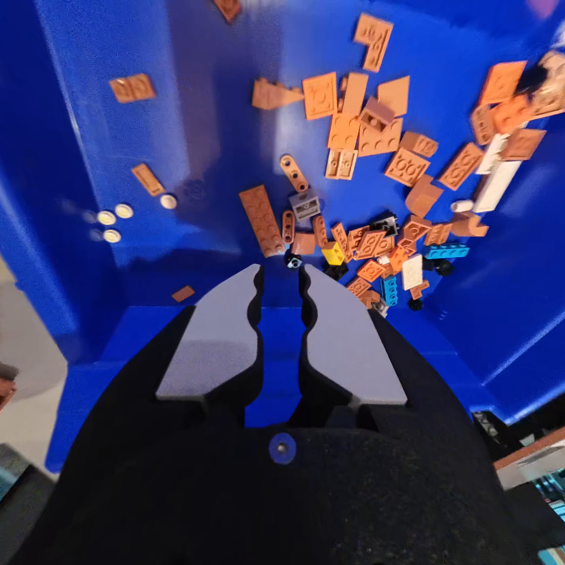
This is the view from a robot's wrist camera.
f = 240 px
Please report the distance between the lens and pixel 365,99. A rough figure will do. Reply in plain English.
Seen from the camera, pixel 365,99 lies at a depth of 13 centimetres.
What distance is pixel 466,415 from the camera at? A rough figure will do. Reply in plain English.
Pixel 466,415 appears at a camera distance of 6 centimetres.
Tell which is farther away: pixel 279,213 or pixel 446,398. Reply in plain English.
Between pixel 279,213 and pixel 446,398, the greater distance from the camera belongs to pixel 279,213.
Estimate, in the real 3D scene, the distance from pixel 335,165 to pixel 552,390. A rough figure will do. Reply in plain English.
The direct distance between pixel 335,165 and pixel 552,390 works out to 19 centimetres.
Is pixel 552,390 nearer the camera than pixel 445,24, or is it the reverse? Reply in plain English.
Of the two, pixel 552,390 and pixel 445,24, the one nearest the camera is pixel 445,24.
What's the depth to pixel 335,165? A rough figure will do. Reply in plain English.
Relative to the camera, pixel 335,165 sits at a depth of 14 centimetres.
